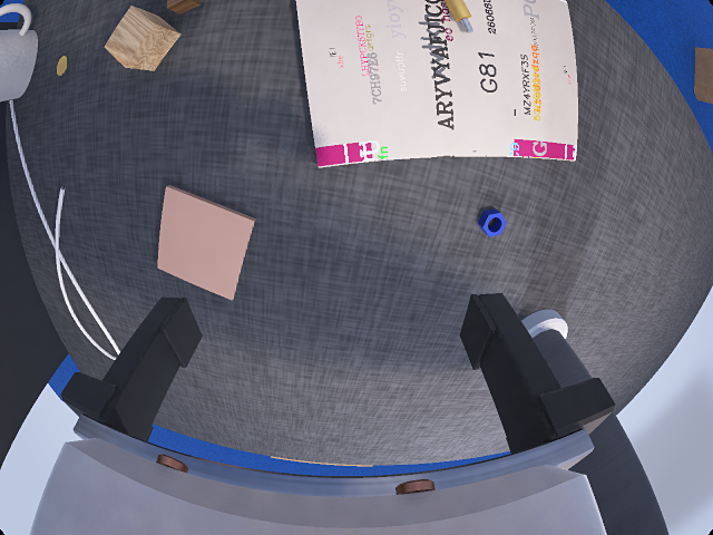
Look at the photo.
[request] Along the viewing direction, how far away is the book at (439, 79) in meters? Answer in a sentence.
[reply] The estimated depth of the book at (439, 79) from the camera is 0.144 m.
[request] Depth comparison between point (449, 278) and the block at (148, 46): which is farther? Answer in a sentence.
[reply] Given point (449, 278) and the block at (148, 46), the farther one from the lens is point (449, 278).
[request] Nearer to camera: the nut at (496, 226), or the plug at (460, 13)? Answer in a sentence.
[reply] In this photo, of the nut at (496, 226) and the plug at (460, 13), the one closer to the camera is the plug.
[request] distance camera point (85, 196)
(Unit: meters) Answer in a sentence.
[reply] The depth of point (85, 196) is 0.173 m.
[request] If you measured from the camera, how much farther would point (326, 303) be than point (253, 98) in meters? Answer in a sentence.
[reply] Depth-wise, point (326, 303) exceeds point (253, 98) by 0.087 m.
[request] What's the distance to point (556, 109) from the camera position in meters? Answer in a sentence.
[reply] Judging by eye, point (556, 109) is 0.148 m from the camera.
